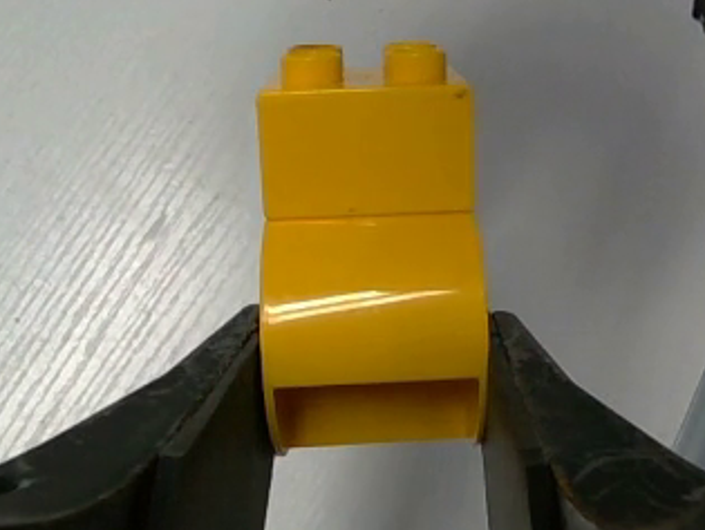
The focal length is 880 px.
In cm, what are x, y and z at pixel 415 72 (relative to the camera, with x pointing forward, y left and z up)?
(13.1, -1.0, 2.9)

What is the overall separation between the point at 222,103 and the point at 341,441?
228mm

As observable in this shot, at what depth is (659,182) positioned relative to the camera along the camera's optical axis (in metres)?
0.355

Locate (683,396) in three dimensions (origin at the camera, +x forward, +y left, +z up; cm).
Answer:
(33.6, -12.9, -5.1)

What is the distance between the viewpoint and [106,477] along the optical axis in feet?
0.262

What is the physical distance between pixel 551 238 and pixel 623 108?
68 millimetres

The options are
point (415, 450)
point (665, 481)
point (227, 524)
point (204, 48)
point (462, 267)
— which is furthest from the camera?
point (204, 48)

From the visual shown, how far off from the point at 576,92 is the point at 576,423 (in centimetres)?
29.0

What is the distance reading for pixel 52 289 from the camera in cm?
31.7

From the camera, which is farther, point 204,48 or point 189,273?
point 204,48

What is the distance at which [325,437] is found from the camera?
136 mm

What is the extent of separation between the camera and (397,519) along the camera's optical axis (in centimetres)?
31.2

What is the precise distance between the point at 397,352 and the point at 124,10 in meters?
0.264

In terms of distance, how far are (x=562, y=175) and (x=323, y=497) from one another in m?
0.156

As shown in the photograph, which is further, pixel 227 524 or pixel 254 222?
pixel 254 222

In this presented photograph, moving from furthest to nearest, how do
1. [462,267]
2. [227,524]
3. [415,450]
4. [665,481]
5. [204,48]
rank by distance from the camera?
[204,48], [415,450], [462,267], [227,524], [665,481]

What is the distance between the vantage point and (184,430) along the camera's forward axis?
94 mm

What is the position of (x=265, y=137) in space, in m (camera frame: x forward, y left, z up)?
(0.131, 0.013, 0.019)

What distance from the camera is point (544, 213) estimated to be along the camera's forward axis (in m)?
0.345

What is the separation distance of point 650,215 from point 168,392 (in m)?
0.286

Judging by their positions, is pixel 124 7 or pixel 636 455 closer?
pixel 636 455

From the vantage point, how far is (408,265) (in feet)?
0.421

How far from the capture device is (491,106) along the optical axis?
1.160ft
